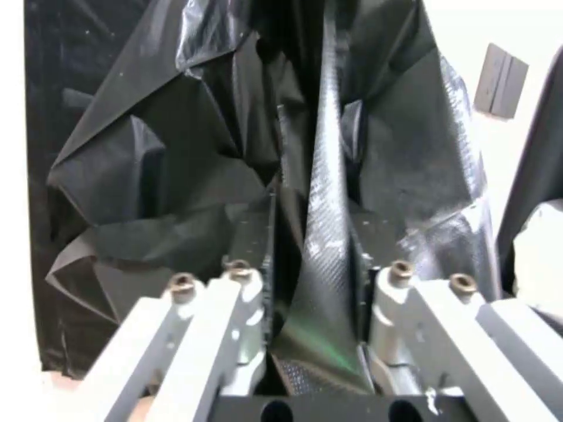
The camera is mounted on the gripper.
Is point (x=529, y=213) farther from the camera than point (x=14, y=194), or is it the other way around? Answer: Point (x=529, y=213).
Could you work out the distance between point (x=162, y=118) and point (x=529, y=213)? Answer: 85.5 cm.
How far does the camera sit from point (x=167, y=47)? Answer: 17.2 cm.
Depth order question: does point (x=50, y=21) come after point (x=60, y=242) going away from the camera? Write 1 for yes and 0 for no. Answer: 0
